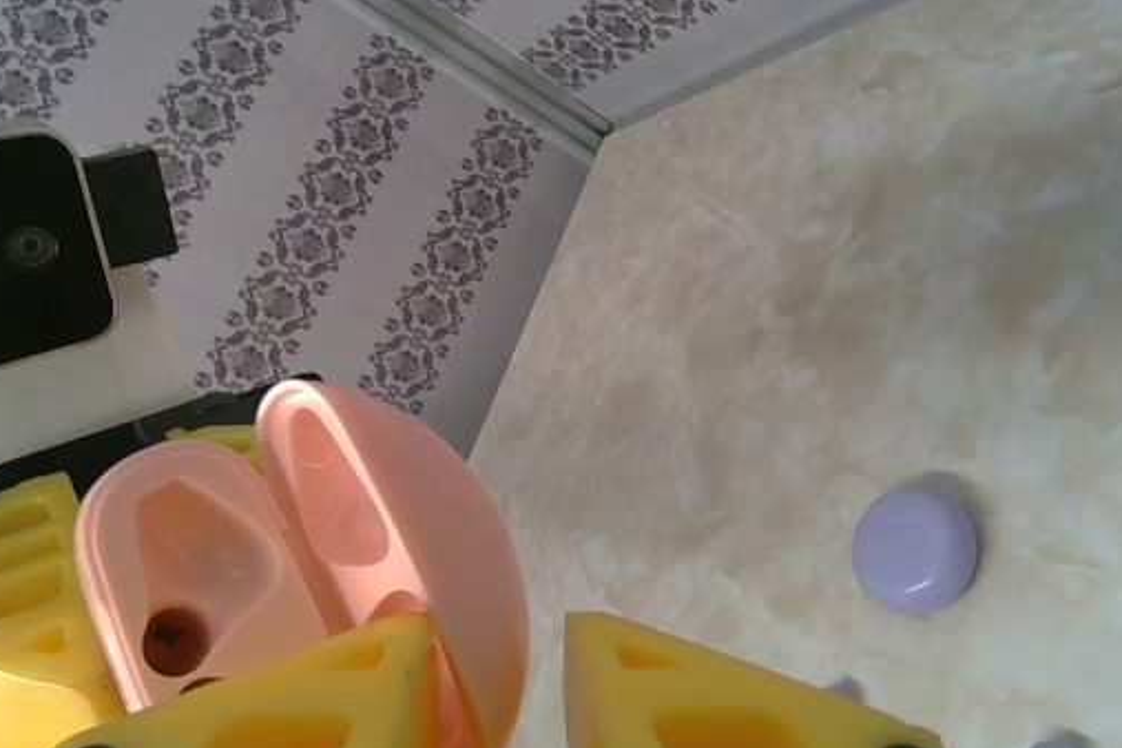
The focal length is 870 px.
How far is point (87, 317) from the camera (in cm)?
16.7
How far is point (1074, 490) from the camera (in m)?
0.309
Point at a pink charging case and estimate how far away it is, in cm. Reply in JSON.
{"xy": [224, 565], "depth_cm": 10.1}
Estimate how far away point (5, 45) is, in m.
0.707
